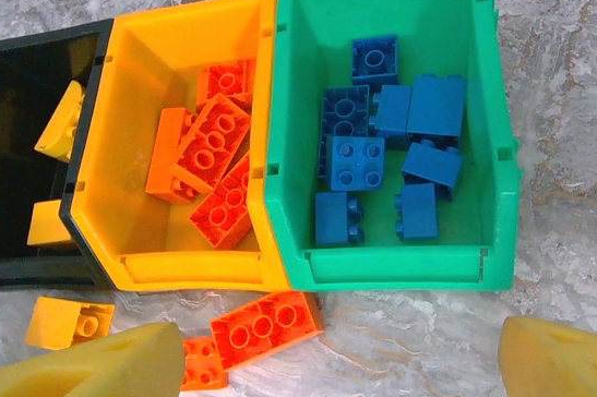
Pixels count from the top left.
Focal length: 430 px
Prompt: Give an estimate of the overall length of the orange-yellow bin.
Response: Around 18.2 centimeters

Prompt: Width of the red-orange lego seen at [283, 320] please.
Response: Around 3.3 centimeters

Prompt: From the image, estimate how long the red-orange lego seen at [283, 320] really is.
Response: Around 6.7 centimeters

